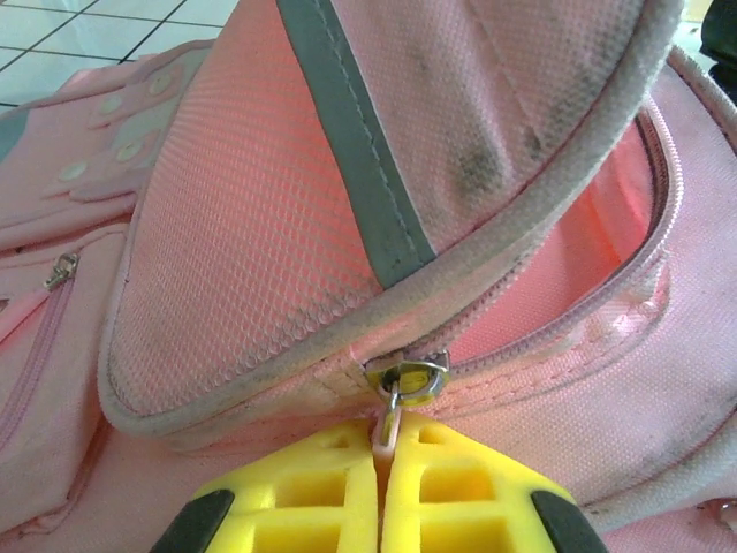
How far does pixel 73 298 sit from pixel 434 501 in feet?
0.54

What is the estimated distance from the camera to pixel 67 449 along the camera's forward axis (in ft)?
0.43

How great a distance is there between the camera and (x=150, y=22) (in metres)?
0.52

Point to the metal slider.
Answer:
[410,377]

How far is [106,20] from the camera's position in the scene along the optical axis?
20.36 inches

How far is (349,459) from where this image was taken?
2.92 inches

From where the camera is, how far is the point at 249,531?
5.7 cm

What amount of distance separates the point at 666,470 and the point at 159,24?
615mm

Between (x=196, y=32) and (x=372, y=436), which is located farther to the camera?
(x=196, y=32)

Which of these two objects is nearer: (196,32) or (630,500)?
(630,500)

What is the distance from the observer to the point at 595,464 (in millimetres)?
94

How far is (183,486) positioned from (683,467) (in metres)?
0.12

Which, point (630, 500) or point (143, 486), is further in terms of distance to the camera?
point (143, 486)

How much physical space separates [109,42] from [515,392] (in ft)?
1.86

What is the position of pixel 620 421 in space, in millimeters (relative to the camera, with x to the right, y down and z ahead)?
(54, 30, 96)

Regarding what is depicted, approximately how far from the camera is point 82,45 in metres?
0.47

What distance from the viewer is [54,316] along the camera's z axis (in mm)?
171

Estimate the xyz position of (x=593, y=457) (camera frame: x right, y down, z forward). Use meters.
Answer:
(0.047, 0.037, 0.094)
